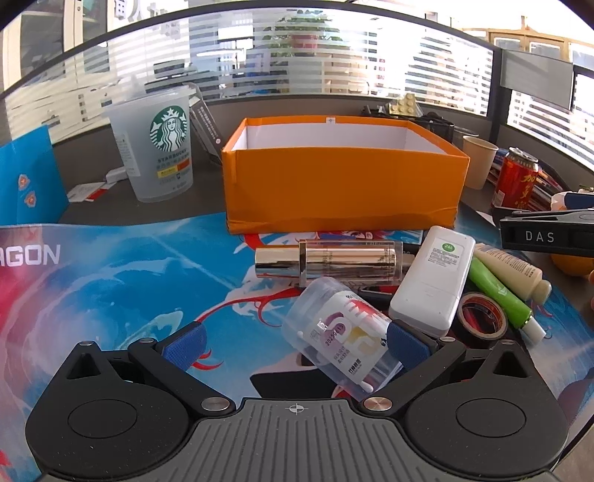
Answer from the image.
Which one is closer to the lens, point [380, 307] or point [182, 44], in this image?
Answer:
point [380, 307]
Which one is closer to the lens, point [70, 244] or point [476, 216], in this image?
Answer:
point [70, 244]
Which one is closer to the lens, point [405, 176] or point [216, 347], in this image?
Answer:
point [216, 347]
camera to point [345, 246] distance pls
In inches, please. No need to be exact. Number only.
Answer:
9
